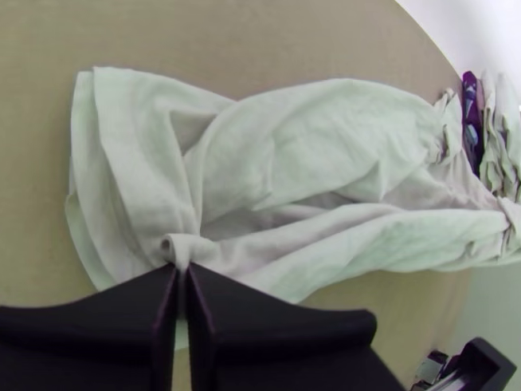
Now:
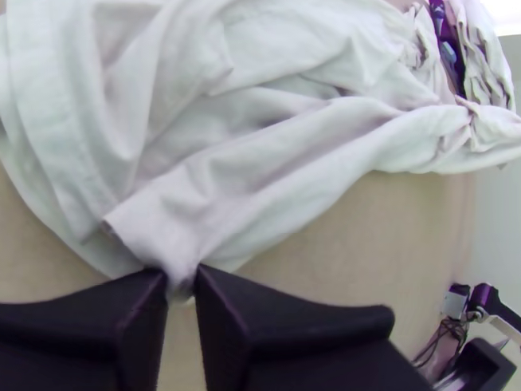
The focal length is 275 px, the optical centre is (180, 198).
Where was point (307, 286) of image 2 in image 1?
hidden
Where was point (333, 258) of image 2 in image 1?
hidden
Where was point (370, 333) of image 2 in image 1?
on the gripper
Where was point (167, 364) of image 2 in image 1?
out of view
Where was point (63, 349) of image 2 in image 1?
on the gripper
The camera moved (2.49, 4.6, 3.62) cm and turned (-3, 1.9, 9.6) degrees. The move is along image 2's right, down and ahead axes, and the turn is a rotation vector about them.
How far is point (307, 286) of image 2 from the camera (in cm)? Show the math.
Same point in image 1: hidden, so can't triangulate
Estimated depth ≈ 17.5 cm
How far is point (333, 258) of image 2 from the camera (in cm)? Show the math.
Same point in image 1: hidden, so can't triangulate
Estimated depth ≈ 18.2 cm
